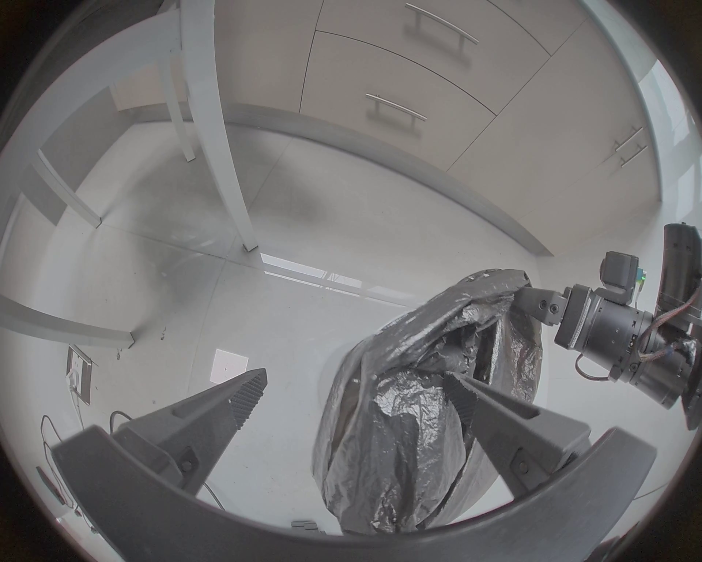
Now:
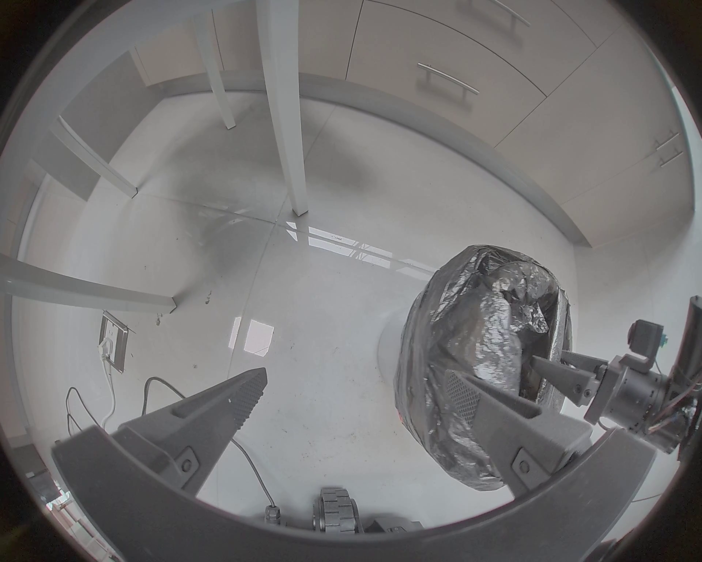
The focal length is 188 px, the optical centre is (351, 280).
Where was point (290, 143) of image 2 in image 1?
[227, 184]
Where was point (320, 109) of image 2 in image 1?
[277, 141]
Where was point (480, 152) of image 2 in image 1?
[434, 176]
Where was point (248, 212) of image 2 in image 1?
[201, 247]
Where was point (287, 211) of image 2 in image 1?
[238, 246]
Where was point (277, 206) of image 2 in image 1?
[229, 240]
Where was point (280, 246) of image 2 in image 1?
[231, 281]
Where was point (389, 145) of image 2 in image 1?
[342, 175]
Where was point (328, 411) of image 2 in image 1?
[287, 446]
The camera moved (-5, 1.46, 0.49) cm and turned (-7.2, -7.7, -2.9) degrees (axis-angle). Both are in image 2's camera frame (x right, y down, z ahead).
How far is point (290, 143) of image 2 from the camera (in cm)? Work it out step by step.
Same point in image 1: (227, 184)
Lens distortion: too large to triangulate
Estimated depth ≈ 19.4 cm
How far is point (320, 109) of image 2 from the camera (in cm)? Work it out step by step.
Same point in image 1: (277, 141)
Lens distortion: too large to triangulate
Estimated depth ≈ 44.2 cm
